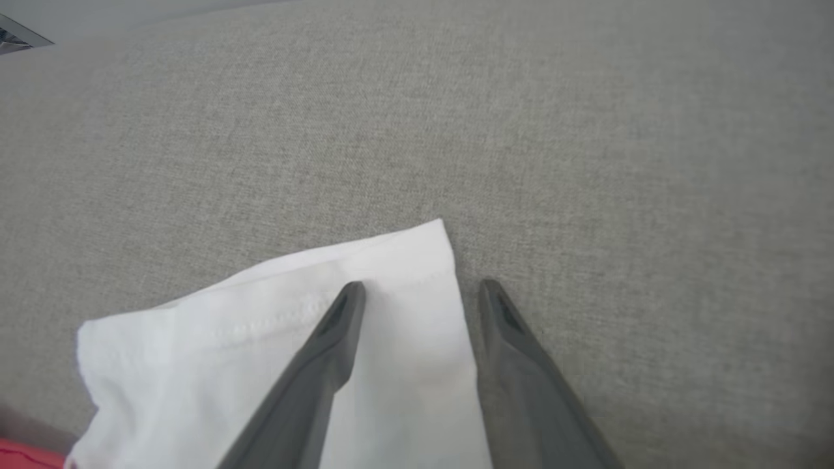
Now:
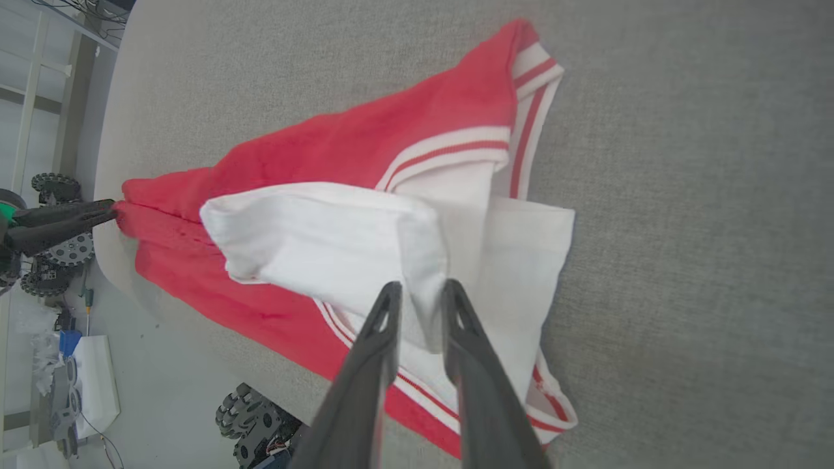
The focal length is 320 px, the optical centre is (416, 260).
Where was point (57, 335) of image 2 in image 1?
out of view
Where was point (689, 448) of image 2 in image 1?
out of view
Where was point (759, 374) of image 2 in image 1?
out of view
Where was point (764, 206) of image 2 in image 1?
out of view
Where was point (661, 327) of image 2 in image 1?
out of view
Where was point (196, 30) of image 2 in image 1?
out of view
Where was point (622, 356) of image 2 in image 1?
out of view
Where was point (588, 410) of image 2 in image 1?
out of view
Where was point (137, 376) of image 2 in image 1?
out of view
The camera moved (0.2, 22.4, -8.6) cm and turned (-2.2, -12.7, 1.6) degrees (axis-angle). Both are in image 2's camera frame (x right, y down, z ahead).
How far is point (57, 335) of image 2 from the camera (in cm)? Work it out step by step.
In image 1: out of view, so can't triangulate
Estimated depth ≈ 150.2 cm
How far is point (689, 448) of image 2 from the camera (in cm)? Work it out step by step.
In image 1: out of view, so can't triangulate
Estimated depth ≈ 10.8 cm
